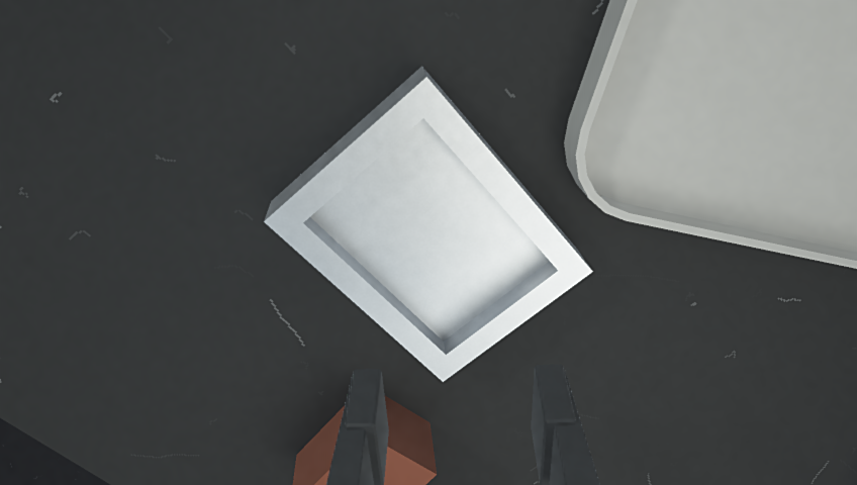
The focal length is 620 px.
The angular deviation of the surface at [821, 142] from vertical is 90 degrees.
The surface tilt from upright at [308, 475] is 0 degrees.
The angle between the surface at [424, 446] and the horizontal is 90 degrees.
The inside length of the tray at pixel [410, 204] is 67 mm.
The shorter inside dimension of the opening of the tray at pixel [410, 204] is 48 mm.
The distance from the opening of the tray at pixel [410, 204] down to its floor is 8 mm.
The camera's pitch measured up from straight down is 27 degrees.
